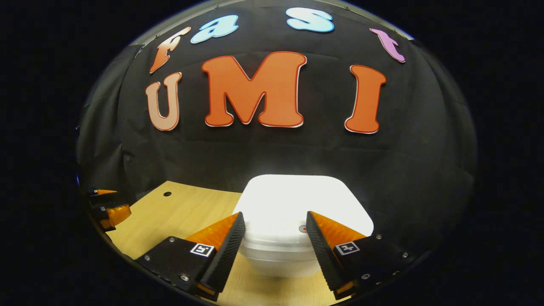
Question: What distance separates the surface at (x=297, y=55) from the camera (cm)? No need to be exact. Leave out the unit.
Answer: 31

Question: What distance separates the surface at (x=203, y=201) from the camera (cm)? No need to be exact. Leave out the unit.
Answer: 54

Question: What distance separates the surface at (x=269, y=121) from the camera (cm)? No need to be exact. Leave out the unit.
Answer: 43

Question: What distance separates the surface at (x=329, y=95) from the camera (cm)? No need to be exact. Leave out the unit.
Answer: 37

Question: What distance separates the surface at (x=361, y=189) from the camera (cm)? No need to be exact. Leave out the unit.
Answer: 52

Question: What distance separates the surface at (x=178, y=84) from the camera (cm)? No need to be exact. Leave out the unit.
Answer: 38

